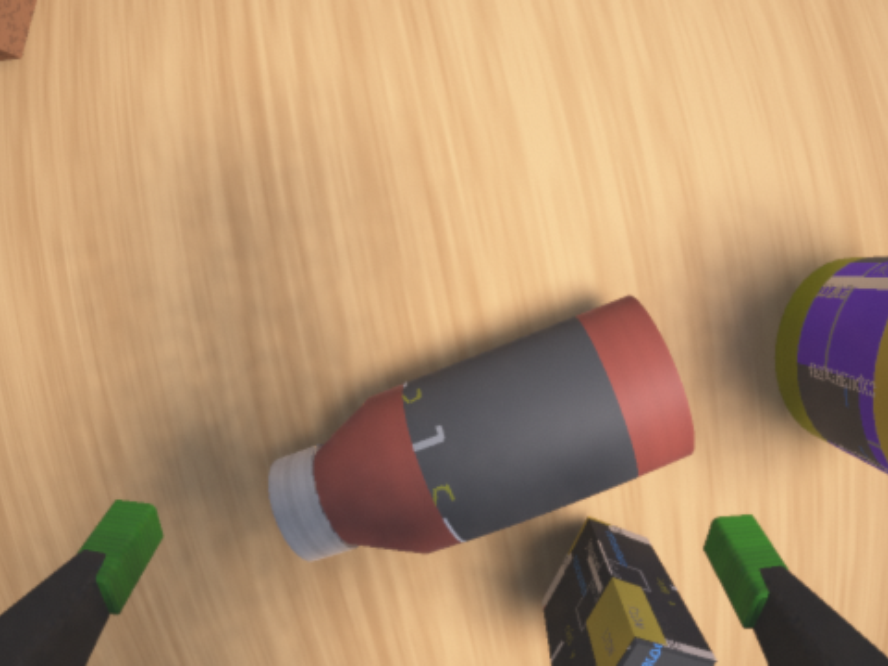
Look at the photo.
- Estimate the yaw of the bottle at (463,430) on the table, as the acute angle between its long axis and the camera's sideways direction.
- 22°
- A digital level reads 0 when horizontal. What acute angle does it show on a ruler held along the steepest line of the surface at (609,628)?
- 90°
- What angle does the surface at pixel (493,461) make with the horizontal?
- 3°
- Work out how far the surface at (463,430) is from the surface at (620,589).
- 0.053 meters
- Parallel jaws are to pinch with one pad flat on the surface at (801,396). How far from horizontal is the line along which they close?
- 1°
